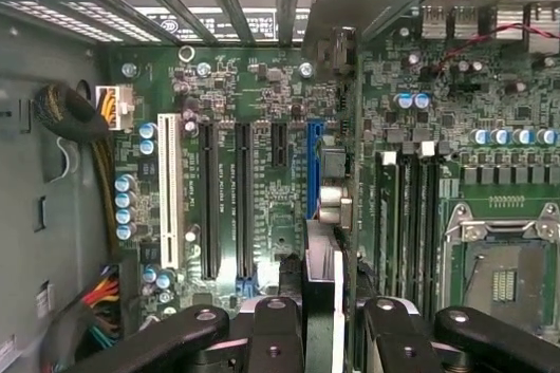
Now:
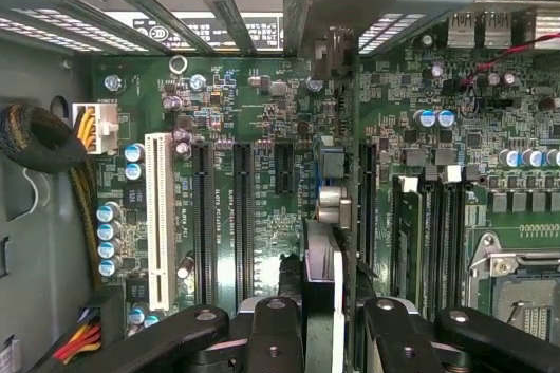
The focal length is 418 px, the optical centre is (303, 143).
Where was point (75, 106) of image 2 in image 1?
[98, 88]
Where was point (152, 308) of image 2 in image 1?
[164, 266]
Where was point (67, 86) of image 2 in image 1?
[89, 71]
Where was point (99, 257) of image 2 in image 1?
[117, 222]
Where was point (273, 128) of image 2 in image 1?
[269, 109]
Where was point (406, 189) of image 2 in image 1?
[386, 162]
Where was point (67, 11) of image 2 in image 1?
[102, 3]
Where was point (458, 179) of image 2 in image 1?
[431, 153]
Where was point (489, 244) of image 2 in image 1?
[462, 214]
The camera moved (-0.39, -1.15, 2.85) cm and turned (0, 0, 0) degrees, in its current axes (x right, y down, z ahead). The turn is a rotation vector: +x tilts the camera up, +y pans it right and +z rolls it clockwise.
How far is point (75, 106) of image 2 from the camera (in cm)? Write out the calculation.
In image 1: (98, 88)
Lens distortion: small
Without the rotation = (98, 88) rotated by (0, 0, 0) degrees = (98, 88)
Shift in x = 98 - 75 = 23 px
Pixels from centre = 98 - 303 = -205 px
Depth = (focal length · move right - pixels from centre · move ahead) / shift = (418 · (-0.39) - (-205) · 2.85) / 23 = (-163.02 - (-584.25)) / 23 = 421.23 / 23 = 18.3 cm
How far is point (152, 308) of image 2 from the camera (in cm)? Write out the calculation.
In image 1: (164, 266)
Lens distortion: small
Without the rotation = (164, 266) rotated by (0, 0, 0) degrees = (164, 266)
Shift in y = 266 - 308 = -42 px
Pixels from centre = 266 - 143 = 123 px
Depth = (focal length · move down - pixels from centre · move ahead) / shift = (418 · (-1.15) - 123 · 2.85) / (-42) = (-480.7 - 350.55) / (-42) = -831.25 / (-42) = 19.8 cm
